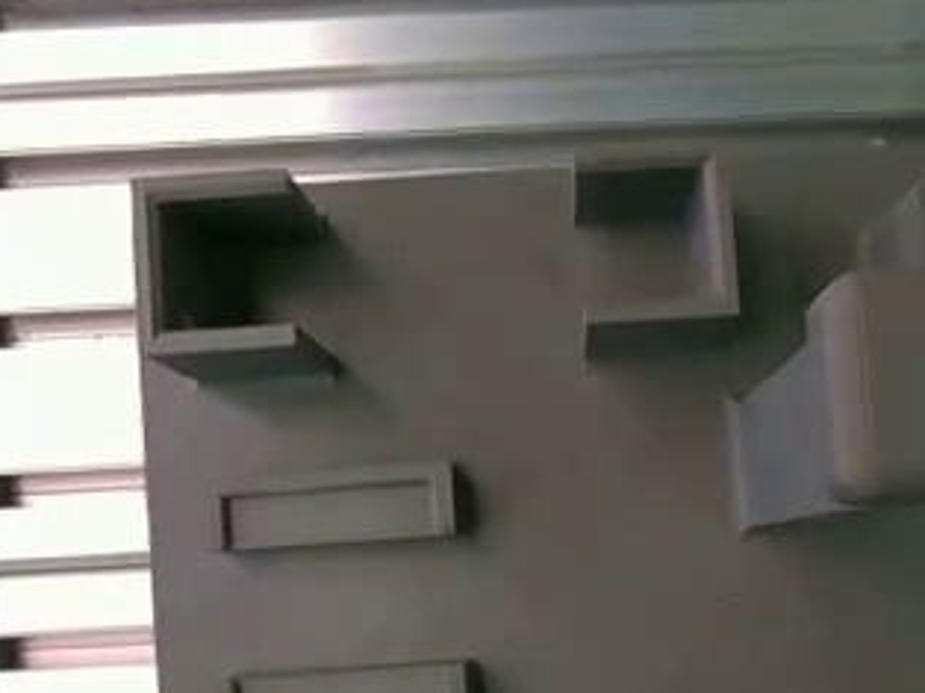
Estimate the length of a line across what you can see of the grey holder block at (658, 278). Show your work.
True size: about 3.9 cm
Edge pixels: (650, 164), (663, 347)
Apparent size = sqrt((663 - 650)^2 + (347 - 164)^2) = 183 px
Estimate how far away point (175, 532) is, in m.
0.279
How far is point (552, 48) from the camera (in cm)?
29.0
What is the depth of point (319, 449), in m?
0.279
